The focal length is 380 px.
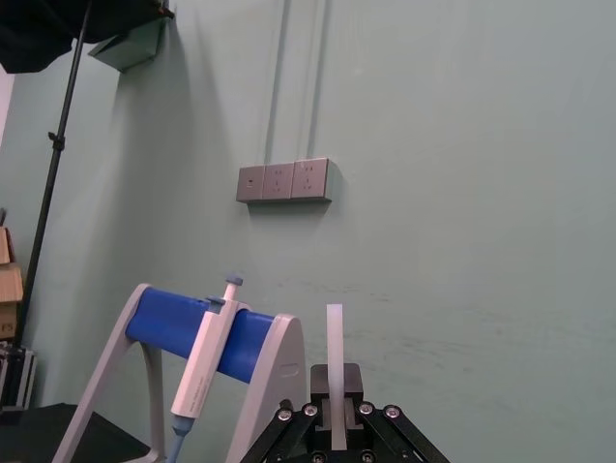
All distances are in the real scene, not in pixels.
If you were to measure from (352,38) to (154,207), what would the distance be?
0.78 meters

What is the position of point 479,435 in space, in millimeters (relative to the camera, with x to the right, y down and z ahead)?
(271, 323, 590)

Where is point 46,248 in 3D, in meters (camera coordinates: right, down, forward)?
(-1.122, 0.073, 1.633)

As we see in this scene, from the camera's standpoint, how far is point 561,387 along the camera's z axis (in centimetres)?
54.2

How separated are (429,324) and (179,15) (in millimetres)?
1319

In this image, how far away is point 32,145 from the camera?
198.2 cm

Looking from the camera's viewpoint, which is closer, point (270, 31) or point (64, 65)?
point (270, 31)

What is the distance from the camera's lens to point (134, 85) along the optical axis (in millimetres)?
1433

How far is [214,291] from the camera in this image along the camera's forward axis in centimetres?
99.3

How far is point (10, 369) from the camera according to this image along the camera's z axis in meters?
0.97

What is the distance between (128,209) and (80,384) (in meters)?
0.62

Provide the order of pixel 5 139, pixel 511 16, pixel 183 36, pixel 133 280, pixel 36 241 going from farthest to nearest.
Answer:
pixel 5 139, pixel 183 36, pixel 133 280, pixel 36 241, pixel 511 16

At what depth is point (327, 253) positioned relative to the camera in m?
0.81

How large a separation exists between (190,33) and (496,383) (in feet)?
4.32

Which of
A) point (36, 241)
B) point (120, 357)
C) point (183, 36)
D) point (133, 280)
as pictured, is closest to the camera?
point (120, 357)

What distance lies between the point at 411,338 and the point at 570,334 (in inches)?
9.54

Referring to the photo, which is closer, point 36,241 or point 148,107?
point 36,241

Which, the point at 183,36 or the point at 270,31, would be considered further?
the point at 183,36

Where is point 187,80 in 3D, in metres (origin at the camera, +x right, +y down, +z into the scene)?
(-0.389, -0.484, 1.232)

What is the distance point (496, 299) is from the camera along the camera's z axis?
614mm

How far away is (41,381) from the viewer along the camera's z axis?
4.803 feet

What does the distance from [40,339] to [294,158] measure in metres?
1.36

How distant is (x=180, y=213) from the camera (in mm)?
1133
